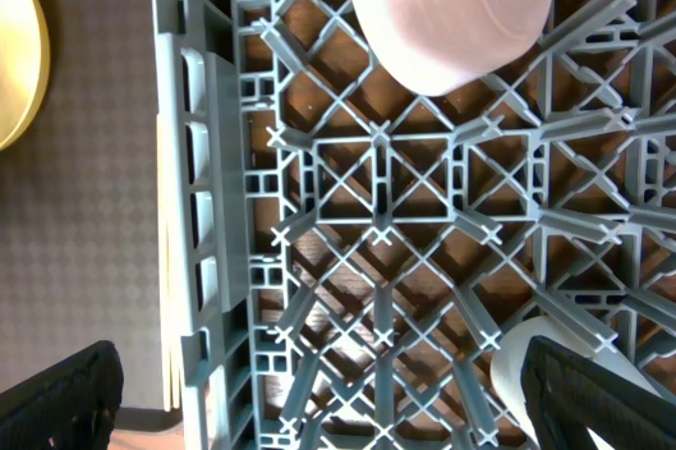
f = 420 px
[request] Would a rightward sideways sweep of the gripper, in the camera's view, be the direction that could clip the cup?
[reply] yes
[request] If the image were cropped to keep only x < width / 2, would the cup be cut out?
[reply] yes
